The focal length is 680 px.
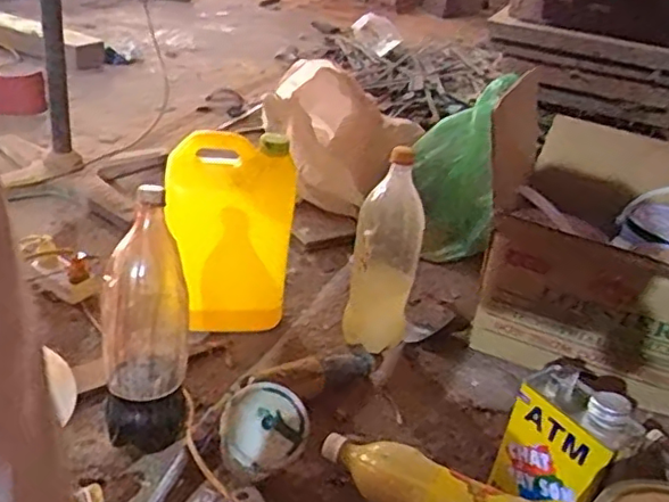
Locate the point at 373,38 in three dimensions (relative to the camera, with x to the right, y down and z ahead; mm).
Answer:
(155, -843, 2686)

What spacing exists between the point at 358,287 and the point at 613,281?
0.371 metres

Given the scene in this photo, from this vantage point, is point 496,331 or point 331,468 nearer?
point 331,468

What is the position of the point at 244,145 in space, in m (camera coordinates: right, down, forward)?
(-0.126, -0.147, 0.944)

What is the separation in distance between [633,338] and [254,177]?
1.900ft

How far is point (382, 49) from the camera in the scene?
101.90 inches

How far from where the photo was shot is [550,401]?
28.53 inches

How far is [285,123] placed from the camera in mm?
1355

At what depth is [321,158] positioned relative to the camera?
4.399 feet

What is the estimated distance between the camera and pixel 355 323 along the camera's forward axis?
3.523ft

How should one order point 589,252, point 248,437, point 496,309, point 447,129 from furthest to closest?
point 447,129 → point 496,309 → point 589,252 → point 248,437

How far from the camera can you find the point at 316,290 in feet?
3.872

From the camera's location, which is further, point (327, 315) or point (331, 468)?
point (327, 315)

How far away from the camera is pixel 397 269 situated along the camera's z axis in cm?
101.5

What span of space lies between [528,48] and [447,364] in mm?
1481

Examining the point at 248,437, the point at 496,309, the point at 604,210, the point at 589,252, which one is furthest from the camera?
the point at 604,210

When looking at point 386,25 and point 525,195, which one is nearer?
point 525,195

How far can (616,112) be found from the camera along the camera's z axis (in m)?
2.197

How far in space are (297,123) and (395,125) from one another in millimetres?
272

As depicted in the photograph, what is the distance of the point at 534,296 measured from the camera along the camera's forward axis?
0.986 metres

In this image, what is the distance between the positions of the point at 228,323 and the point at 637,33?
5.358 feet

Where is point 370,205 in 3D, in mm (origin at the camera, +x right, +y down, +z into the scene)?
(52, -67, 996)

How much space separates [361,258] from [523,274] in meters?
0.236
